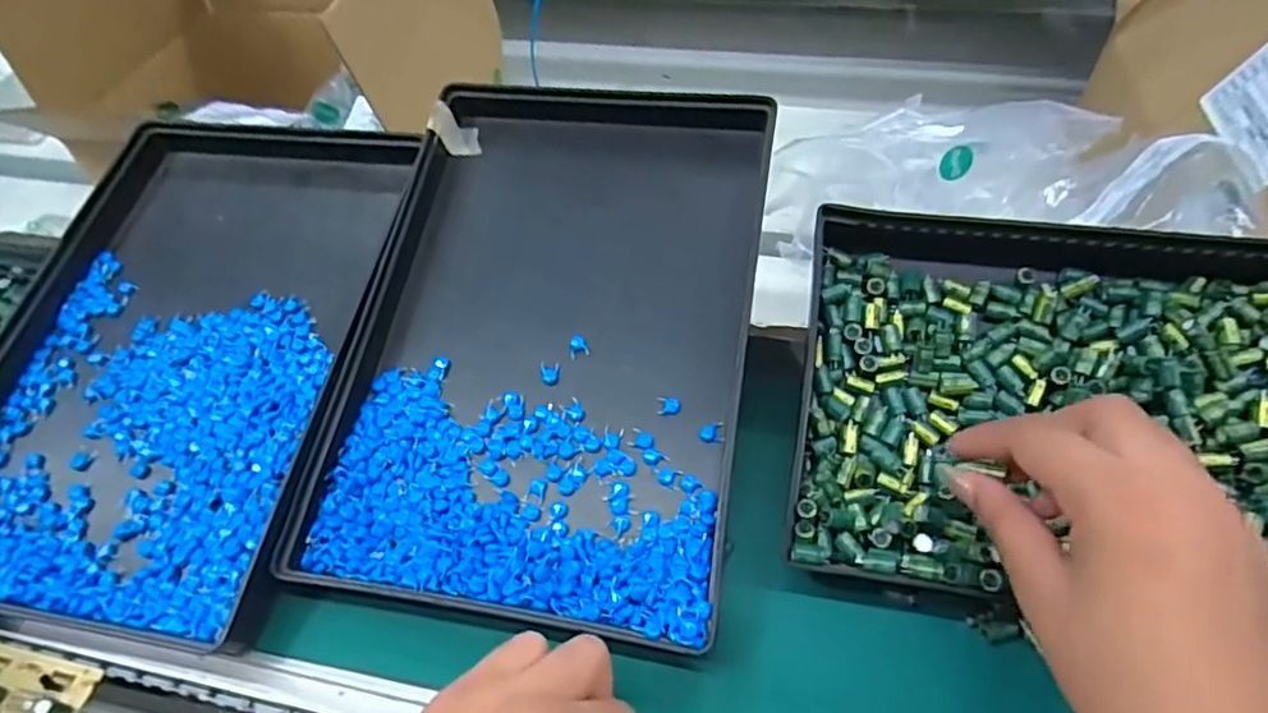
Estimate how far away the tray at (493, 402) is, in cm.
36.3
